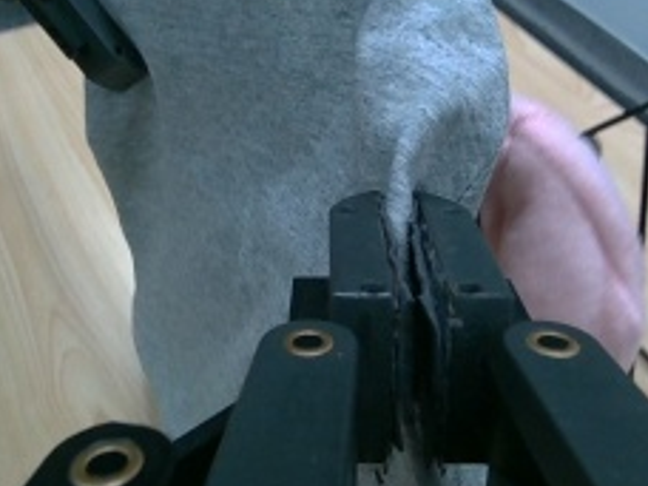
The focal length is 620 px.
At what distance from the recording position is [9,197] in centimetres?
41.5

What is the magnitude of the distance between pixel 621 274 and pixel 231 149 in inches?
5.50

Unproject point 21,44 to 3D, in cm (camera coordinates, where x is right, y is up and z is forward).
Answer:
(-25.0, 16.5, 50.6)

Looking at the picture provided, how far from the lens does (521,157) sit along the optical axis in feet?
0.662

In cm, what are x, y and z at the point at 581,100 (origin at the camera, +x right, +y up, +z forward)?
(22.4, 12.4, 52.2)

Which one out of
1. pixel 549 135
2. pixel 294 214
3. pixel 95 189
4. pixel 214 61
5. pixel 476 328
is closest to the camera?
pixel 476 328

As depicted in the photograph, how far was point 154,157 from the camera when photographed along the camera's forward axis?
20.8 centimetres

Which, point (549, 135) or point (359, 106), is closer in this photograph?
point (359, 106)

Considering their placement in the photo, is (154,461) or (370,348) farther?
(370,348)

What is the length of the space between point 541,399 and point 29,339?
0.353 metres

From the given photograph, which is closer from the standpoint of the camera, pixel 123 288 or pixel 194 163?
pixel 194 163

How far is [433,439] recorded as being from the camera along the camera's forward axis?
86 mm

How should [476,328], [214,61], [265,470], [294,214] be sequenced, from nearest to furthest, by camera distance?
[265,470], [476,328], [294,214], [214,61]

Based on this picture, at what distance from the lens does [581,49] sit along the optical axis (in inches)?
61.77

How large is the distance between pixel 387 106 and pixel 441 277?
0.149ft

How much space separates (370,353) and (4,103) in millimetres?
472

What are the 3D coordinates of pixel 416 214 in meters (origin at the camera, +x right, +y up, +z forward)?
(0.017, 0.005, 0.111)

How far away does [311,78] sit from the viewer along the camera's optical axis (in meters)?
0.145

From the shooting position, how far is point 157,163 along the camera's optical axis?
0.207 m

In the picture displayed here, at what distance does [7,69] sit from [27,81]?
0.022m

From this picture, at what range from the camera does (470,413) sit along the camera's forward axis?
0.264 feet

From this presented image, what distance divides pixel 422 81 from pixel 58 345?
30.5 cm

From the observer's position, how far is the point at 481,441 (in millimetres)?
81
